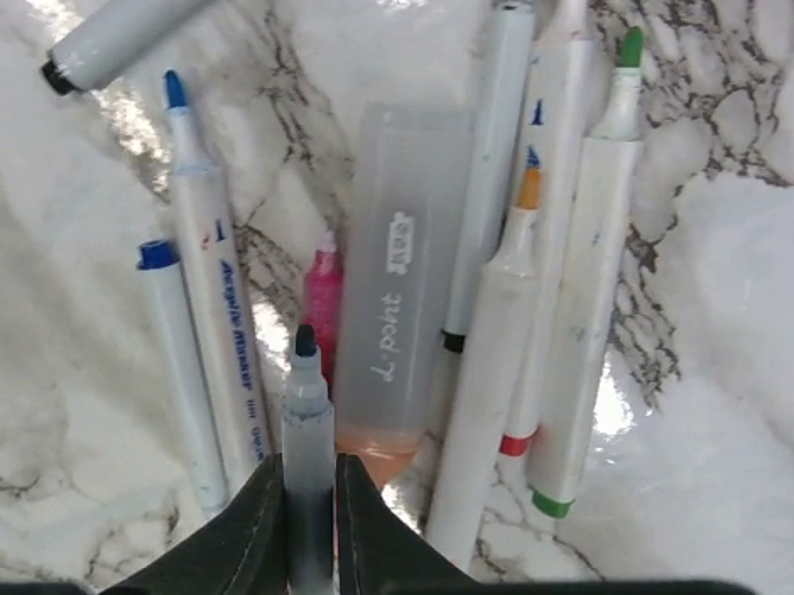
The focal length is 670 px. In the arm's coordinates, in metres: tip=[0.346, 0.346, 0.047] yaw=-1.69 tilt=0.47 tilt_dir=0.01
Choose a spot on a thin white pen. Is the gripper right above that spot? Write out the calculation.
Thin white pen: at (308, 421)
Going straight down, the gripper lands at: (313, 469)
Gap right in the picture ≈ 0.001 m
Gap up in the picture ≈ 0.023 m
Picture right, in the arm's axes = (cos(yaw), sin(yaw)) = (cos(-1.69), sin(-1.69)) = (-0.119, -0.993)
Picture up, in the arm's axes = (-sin(yaw), cos(yaw)) = (0.993, -0.119)
Move = gap right × picture right + gap up × picture up = 0.001 × (-0.119, -0.993) + 0.023 × (0.993, -0.119) = (0.023, -0.004) m
New position = tip + move = (0.346, 0.346) + (0.023, -0.004) = (0.369, 0.342) m
Length of the move = √(0.023² + (-0.004)²) = 0.023 m
Lined up (within 0.02 m)? 0.023 ≥ 0.02, so no
